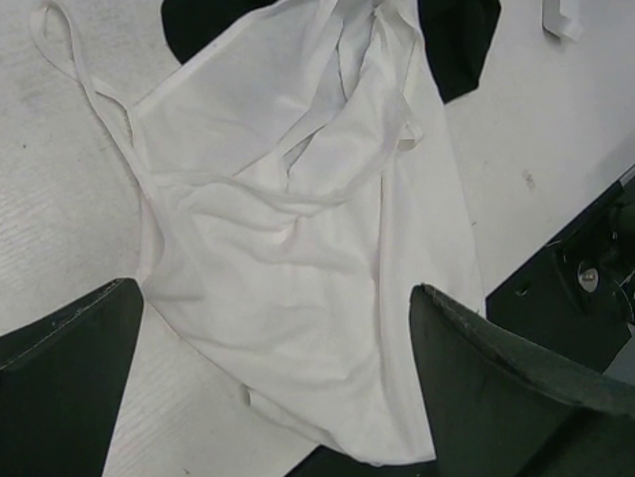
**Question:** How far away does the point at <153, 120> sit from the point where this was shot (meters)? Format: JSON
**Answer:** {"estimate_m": 0.313}

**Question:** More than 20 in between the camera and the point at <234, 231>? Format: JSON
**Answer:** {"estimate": false}

